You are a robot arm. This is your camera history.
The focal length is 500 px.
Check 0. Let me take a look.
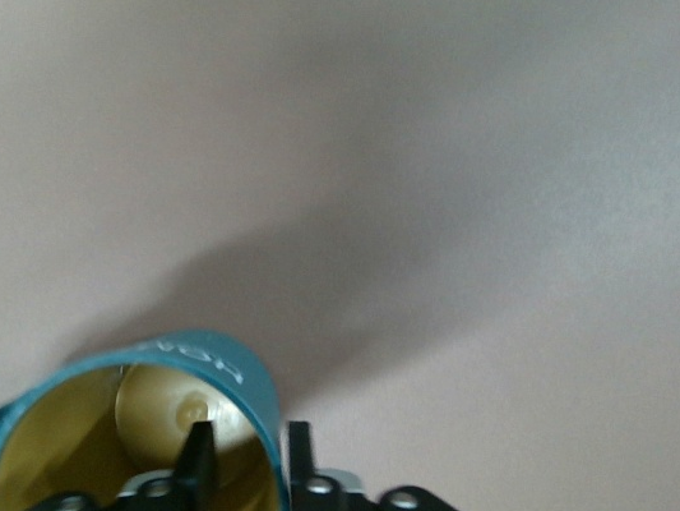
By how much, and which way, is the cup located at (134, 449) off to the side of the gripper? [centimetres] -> 5.0 cm left or so.
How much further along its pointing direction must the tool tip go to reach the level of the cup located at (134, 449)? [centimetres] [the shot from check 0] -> Close to 3.7 cm.
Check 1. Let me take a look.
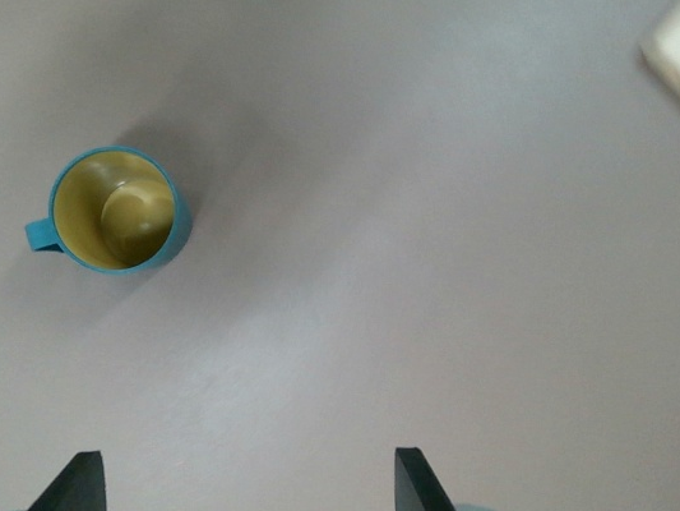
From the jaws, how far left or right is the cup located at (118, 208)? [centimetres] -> Approximately 11.8 cm left.
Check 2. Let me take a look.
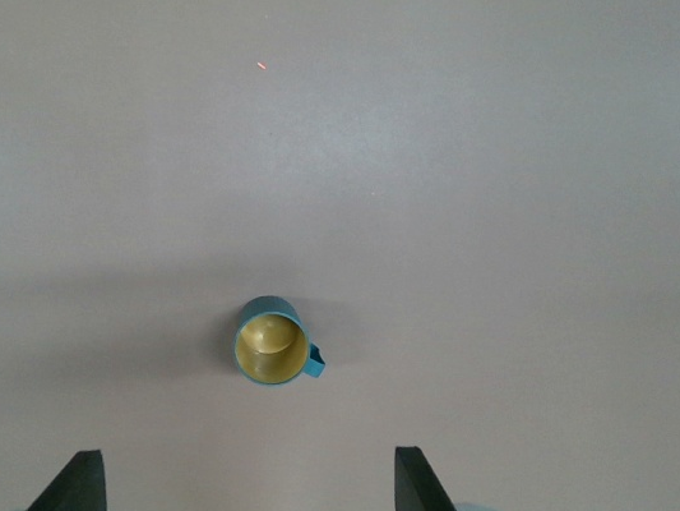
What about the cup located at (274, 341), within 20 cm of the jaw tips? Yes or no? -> No
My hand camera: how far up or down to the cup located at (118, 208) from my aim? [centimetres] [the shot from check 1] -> Shift 8.7 cm up to line up.
